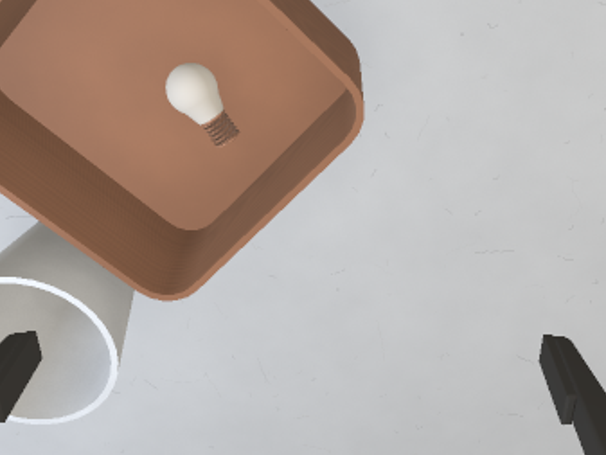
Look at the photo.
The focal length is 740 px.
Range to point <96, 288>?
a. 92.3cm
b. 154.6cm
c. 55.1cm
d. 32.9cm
d. 32.9cm
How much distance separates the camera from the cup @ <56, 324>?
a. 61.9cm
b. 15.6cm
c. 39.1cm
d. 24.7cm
c. 39.1cm
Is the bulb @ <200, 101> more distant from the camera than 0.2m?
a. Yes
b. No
a. Yes
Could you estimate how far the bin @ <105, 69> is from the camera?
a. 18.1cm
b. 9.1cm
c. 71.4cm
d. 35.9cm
d. 35.9cm
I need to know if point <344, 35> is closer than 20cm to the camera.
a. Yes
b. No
b. No
